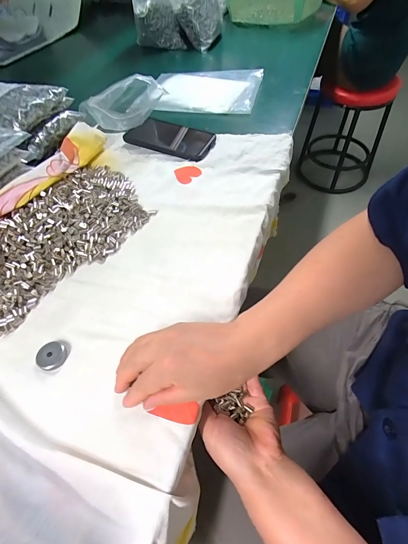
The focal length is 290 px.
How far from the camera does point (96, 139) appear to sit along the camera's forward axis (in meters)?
0.524

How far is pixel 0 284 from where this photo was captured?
36.1cm

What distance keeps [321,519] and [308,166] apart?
5.205ft

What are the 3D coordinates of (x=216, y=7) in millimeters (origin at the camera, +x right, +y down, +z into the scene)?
(32, -709, 778)

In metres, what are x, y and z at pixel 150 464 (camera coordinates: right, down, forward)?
(-0.045, 0.164, 0.248)

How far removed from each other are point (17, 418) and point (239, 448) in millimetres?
209

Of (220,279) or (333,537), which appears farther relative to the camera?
(220,279)

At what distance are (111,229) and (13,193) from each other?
15.2cm

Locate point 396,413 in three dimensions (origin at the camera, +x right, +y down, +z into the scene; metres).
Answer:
(0.162, 0.119, 0.244)

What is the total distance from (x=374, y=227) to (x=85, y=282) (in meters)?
0.328

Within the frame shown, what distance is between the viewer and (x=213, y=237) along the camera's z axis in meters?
0.395

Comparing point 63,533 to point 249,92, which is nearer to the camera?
point 63,533

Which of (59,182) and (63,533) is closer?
(63,533)

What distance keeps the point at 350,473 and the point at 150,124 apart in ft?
2.082

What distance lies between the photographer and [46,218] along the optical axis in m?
0.413

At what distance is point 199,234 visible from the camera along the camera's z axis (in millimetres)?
402

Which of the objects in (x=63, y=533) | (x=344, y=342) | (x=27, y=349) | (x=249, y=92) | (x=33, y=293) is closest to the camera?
(x=63, y=533)

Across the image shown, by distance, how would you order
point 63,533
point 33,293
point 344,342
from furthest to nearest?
point 344,342 → point 33,293 → point 63,533

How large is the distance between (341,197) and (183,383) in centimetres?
158.4

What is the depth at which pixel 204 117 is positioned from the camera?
60.4 cm

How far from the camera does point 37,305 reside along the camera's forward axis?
354 millimetres

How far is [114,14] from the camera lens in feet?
3.810

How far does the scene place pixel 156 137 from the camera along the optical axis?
584mm
